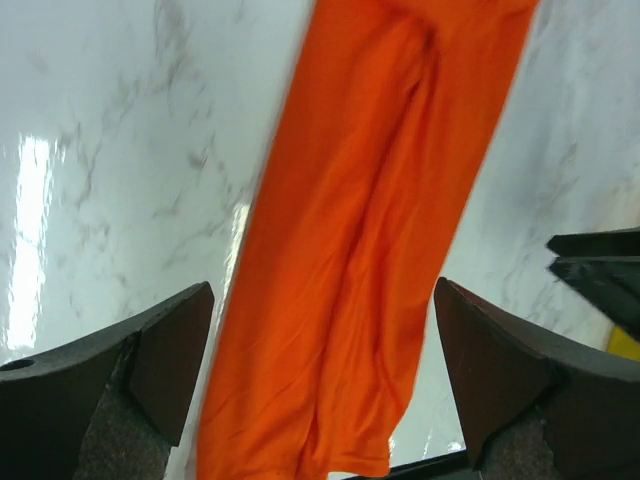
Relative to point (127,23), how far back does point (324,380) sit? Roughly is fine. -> ~0.11 m
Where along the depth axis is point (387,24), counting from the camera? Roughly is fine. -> ~0.29 m
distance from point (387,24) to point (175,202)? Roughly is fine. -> ~0.20 m
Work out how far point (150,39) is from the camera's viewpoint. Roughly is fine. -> ~0.23 m
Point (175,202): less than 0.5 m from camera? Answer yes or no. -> yes
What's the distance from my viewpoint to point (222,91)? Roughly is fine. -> ~0.25 m
